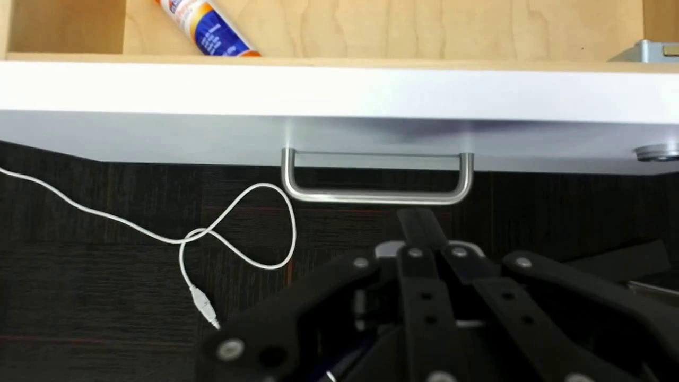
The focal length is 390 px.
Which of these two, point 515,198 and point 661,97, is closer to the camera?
point 661,97

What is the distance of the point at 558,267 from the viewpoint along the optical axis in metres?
0.117

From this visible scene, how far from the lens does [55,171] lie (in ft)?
3.072

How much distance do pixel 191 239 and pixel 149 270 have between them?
4.81 inches

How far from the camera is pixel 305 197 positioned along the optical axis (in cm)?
21.1

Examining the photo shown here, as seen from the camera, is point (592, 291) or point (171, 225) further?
point (171, 225)

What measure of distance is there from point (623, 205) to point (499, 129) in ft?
3.081

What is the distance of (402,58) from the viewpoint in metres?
0.243

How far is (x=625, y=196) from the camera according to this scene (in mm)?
899

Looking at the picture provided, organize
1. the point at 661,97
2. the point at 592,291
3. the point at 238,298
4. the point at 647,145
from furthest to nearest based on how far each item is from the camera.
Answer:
1. the point at 238,298
2. the point at 647,145
3. the point at 661,97
4. the point at 592,291

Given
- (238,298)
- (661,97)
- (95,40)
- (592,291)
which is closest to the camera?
(592,291)

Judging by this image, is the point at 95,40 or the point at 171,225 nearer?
the point at 95,40

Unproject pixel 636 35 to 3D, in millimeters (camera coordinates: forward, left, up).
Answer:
(243, -184, 98)

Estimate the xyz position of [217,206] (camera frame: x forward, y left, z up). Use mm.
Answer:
(914, 291, -31)

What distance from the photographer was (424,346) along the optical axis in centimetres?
7.7

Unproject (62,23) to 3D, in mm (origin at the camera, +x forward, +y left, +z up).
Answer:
(203, 145, 88)

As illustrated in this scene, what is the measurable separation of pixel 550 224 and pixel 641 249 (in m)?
0.192

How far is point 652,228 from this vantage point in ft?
2.924

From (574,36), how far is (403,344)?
246 millimetres

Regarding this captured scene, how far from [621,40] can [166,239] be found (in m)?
0.913

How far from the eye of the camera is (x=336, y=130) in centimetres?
17.1

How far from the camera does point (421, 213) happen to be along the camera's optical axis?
163mm

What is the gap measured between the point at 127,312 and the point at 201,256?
0.215 metres
